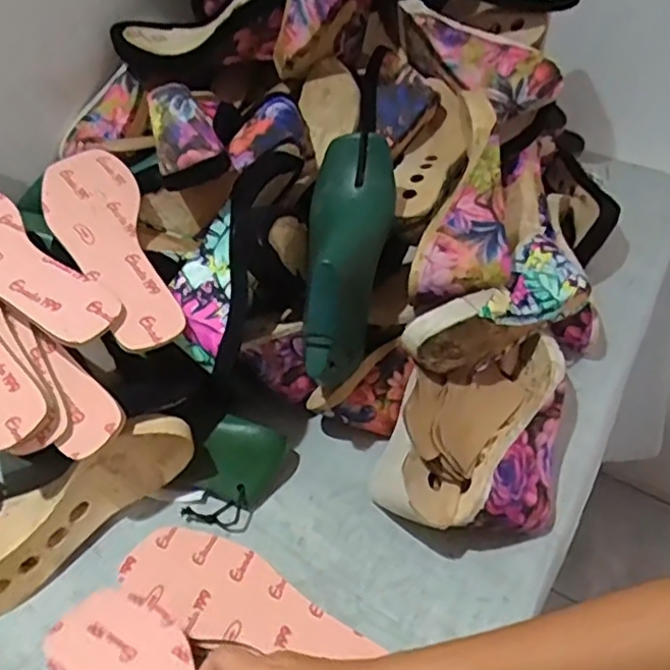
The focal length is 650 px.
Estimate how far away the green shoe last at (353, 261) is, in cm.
57.6
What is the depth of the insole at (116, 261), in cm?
57.0
